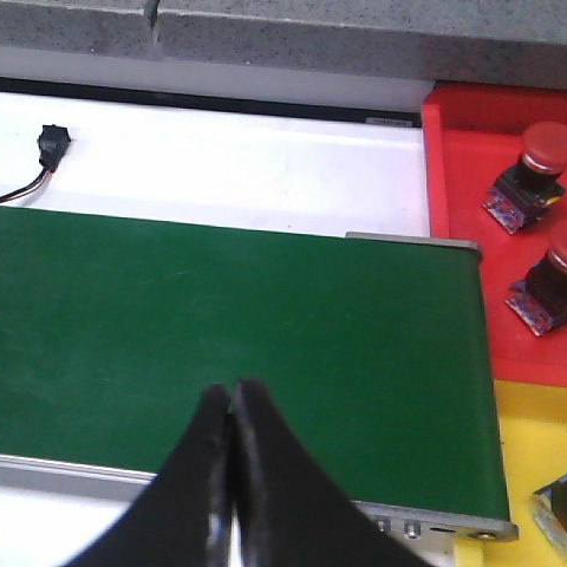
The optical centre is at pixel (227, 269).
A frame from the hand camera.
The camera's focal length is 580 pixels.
Measured from the camera, what are the coordinates of the small black connector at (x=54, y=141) along x right, y down, z forward? Please use centimeters.
Answer:
(-13.9, -10.4, 47.1)
How many centimeters is the red-capped button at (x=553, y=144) from the camera along each axis? The axes are x right, y down, z forward; give signed x, y, z.
Answer:
(20.3, -7.8, 36.6)
